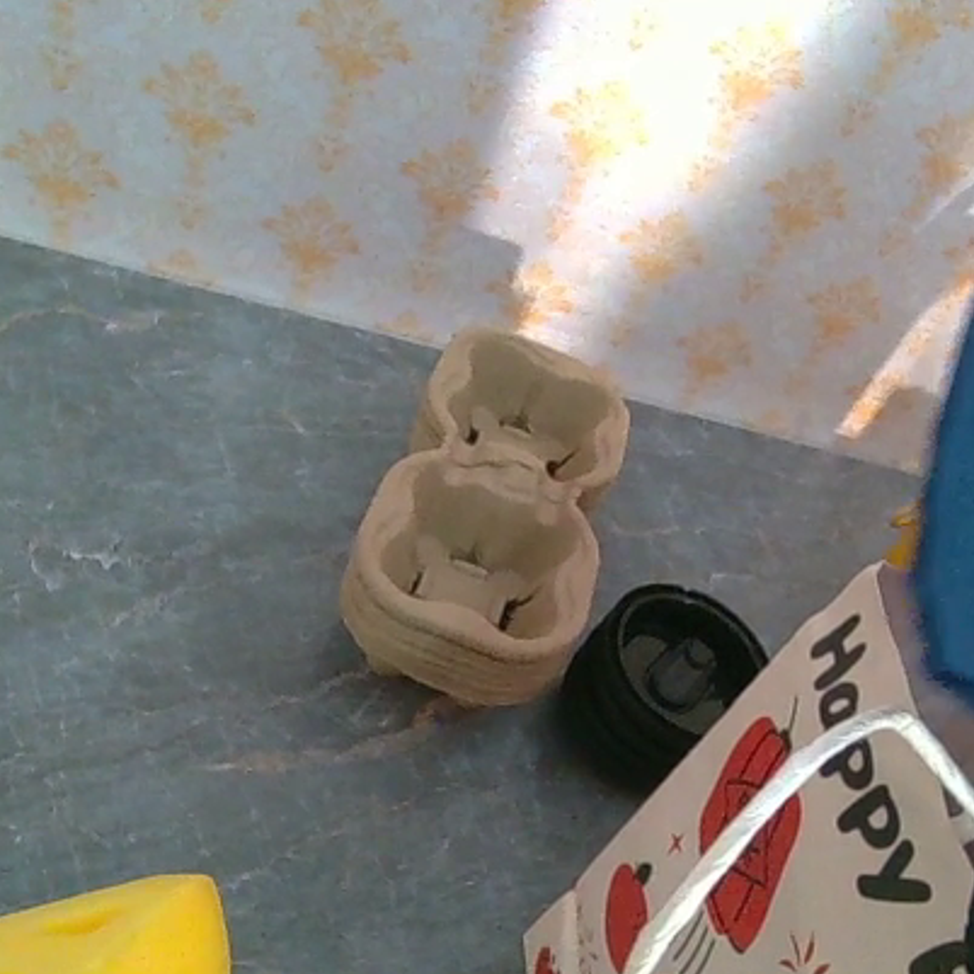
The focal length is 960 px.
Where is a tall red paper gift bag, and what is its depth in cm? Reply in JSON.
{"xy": [764, 953], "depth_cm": 22.1}
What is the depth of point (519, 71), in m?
0.53
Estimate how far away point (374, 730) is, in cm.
43.7
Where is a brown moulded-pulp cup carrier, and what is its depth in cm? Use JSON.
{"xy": [476, 534], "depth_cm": 46.3}
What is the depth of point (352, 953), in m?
0.37
